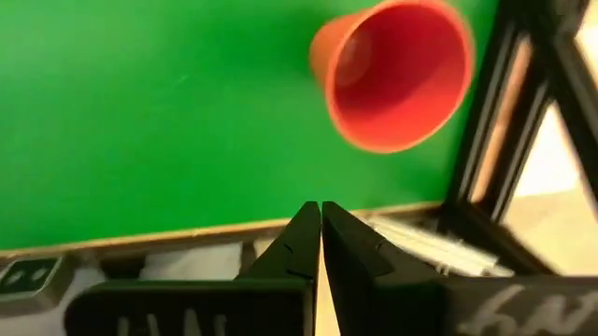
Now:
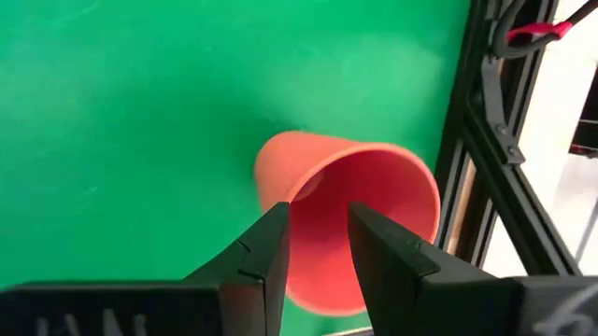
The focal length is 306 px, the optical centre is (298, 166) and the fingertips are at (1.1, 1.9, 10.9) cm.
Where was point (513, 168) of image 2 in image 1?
[566, 42]
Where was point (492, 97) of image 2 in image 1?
out of view
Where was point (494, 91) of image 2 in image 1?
out of view
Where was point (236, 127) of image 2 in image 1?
[291, 24]
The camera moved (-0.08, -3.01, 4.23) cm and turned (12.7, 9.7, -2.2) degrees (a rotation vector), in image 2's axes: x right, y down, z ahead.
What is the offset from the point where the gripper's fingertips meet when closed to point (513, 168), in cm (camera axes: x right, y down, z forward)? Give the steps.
Match in image 1: (566, 42)
Lens distortion: small
Without the rotation = (566, 42) rotated by (-12.7, -9.7, 2.2) degrees = (477, 133)
Parallax in x = 477 - 513 = -36 px
Pixels from centre = 477 - 298 = 179 px
Depth = (focal length · move right - pixels from centre · move ahead) / parallax = (306 · (-0.08) - 179 · 4.23) / (-36) = (-24.48 - 757.17) / (-36) = -781.65 / (-36) = 21.7 cm
Right of the camera ≈ 15.4 cm
Down from the camera ≈ 0.2 cm
Offset = (right, down, depth) - fingertips = (15.4, 0.2, 21.7) - (1.1, 1.9, 10.9) = (14.3, -1.7, 10.8) cm
Would the fingertips close on that exact spot? no
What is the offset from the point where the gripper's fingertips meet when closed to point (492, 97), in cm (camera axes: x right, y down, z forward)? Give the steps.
Match in image 1: out of view, so can't triangulate
Estimated depth ≈ 23.3 cm
Right of the camera ≈ 15.0 cm
Down from the camera ≈ -5.3 cm
Offset = (right, down, depth) - fingertips = (15.0, -5.3, 23.3) - (1.1, 1.9, 10.9) = (13.9, -7.2, 12.4) cm
Would the fingertips close on that exact spot? no
